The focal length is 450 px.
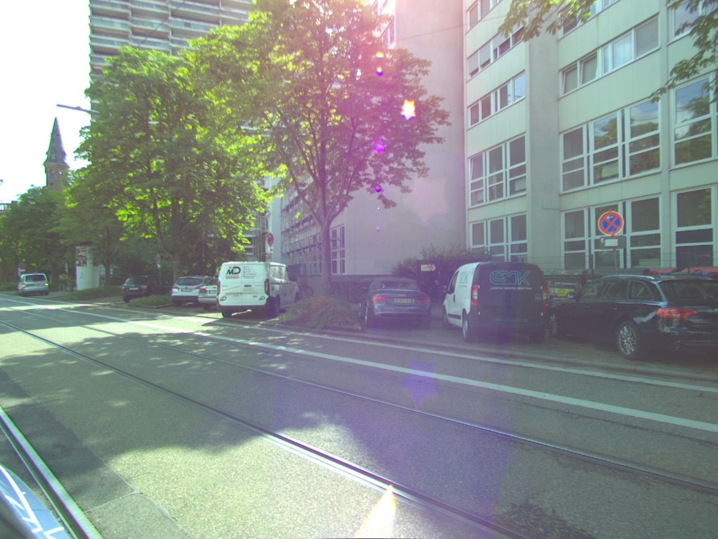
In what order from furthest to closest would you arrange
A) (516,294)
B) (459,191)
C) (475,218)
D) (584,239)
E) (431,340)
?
(459,191)
(475,218)
(584,239)
(431,340)
(516,294)

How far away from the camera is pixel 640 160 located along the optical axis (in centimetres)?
1830

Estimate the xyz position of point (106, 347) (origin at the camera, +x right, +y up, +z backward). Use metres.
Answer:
(-5.45, -1.63, -9.85)

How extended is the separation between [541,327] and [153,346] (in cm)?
818

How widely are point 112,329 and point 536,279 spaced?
1198 centimetres

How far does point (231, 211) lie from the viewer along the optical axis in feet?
91.2

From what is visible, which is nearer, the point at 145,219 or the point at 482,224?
the point at 482,224

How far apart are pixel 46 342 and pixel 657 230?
19834 mm

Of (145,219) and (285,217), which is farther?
(285,217)

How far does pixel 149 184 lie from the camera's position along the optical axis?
85.2 feet

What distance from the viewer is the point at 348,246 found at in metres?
25.4

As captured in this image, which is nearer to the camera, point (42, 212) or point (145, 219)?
point (145, 219)

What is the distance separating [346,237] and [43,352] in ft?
56.7

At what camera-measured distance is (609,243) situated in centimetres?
2185

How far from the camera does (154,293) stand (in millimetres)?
26977

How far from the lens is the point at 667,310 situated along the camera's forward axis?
673 cm

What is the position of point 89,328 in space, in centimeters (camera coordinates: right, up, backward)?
(-821, -174, -1396)

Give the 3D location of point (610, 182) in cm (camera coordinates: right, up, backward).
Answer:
(1059, 356, -1850)

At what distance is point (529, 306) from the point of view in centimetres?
898

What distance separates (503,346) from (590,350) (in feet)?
5.19

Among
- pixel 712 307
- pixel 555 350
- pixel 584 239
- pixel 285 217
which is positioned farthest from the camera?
pixel 285 217

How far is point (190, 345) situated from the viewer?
388 inches

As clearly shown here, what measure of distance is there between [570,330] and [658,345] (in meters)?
2.89
